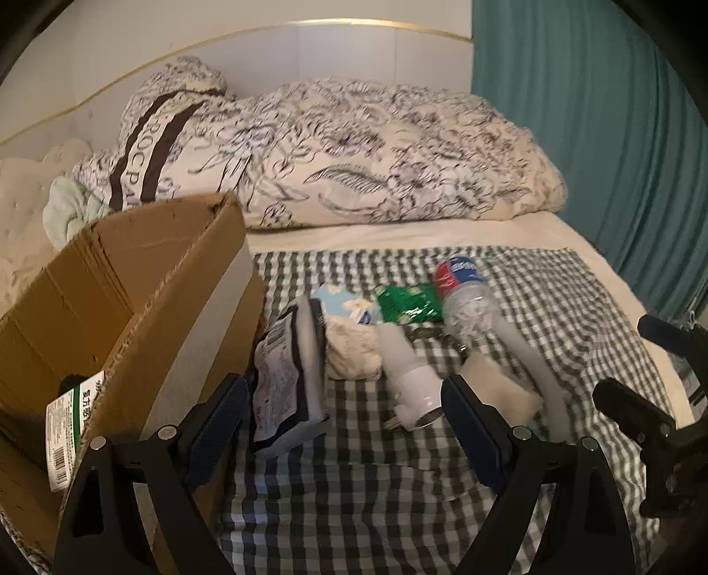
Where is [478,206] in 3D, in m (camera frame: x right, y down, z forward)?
(0.262, -0.188, 0.460)

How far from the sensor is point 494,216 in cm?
48.2

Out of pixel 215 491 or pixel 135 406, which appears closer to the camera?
pixel 135 406

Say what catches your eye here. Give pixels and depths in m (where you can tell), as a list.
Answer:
- open cardboard box [132,283]: 0.268 m
- white adapter [409,380]: 0.204 m
- gingham cloth [363,495]: 0.166 m
- flat packet [287,380]: 0.185 m
- plastic bottle [464,300]: 0.256 m
- small carton [71,433]

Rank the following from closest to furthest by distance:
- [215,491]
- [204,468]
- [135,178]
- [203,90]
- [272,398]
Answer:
[204,468]
[215,491]
[272,398]
[135,178]
[203,90]

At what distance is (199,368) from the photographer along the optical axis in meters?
0.136

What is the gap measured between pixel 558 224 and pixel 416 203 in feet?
1.383

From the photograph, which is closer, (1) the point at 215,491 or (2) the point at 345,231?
(1) the point at 215,491

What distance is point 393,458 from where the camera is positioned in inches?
7.47

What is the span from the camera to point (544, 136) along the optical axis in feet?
2.984

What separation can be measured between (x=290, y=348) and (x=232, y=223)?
0.103 m

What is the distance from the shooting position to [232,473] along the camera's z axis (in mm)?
174

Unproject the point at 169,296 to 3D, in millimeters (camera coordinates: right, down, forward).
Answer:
(-85, -4, 115)

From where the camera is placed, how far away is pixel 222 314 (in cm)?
16.9

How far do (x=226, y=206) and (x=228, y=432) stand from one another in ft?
0.522

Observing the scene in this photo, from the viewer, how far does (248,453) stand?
0.189 meters

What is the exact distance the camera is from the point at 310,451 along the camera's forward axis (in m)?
0.192

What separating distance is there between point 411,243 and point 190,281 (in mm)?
356
